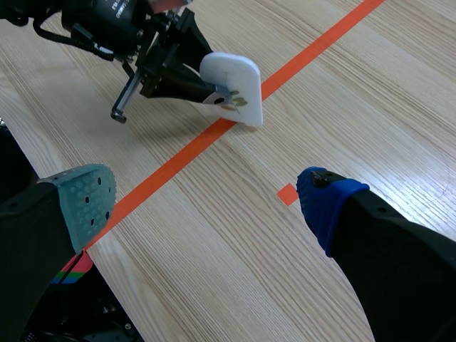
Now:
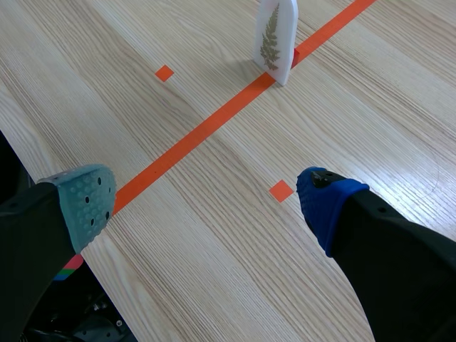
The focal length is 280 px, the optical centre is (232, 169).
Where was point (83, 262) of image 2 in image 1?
[93, 265]
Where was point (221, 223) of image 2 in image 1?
[228, 227]
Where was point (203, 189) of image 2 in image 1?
[210, 193]
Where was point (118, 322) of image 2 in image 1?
[127, 325]
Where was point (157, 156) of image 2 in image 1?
[165, 160]
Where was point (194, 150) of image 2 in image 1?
[201, 154]
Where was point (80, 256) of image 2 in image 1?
[89, 259]
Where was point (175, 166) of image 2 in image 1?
[183, 170]
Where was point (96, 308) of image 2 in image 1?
[105, 311]
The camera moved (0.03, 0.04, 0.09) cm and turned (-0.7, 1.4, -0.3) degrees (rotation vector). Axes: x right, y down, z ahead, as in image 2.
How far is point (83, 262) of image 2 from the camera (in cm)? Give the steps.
In image 1: (93, 265)
Lens distortion: small
Without the rotation = (93, 265) rotated by (0.7, -1.4, 0.3) degrees = (84, 262)
Parallax in x = 84 - 83 = 1 px, too small to triangulate
Depth by eye ~ 30.9 cm
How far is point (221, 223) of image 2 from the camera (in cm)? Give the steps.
In image 1: (228, 227)
Lens distortion: small
Without the rotation = (228, 227) rotated by (0.7, -1.4, 0.3) degrees = (221, 223)
Parallax in x = 221 - 221 = 0 px, too small to triangulate
Depth by eye ~ 30.4 cm
